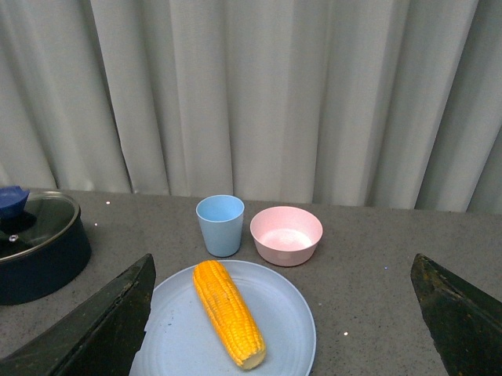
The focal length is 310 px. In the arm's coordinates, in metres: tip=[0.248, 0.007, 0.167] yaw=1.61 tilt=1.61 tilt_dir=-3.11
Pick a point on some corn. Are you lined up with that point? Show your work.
Corn: pixel (227, 311)
Going straight down, the gripper lands: below the image
Gap right in the image ≈ -0.044 m
Gap up in the image ≈ 0.184 m
Image right, in the arm's axes = (cos(yaw), sin(yaw)) = (cos(1.61), sin(1.61)) = (-0.039, 0.999)
Image up, in the arm's axes = (-sin(yaw), cos(yaw)) = (-0.999, -0.039)
Move = gap right * image right + gap up * image up = -0.044 * (-0.039, 0.999) + 0.184 * (-0.999, -0.039) = (-0.182, -0.051) m
New position = tip + move = (0.248, 0.007) + (-0.182, -0.051) = (0.066, -0.044) m
Length of the move = sqrt((-0.182)^2 + (-0.051)^2) = 0.189 m
Lined up (within 0.02 m)? 0.189 >= 0.02, so no
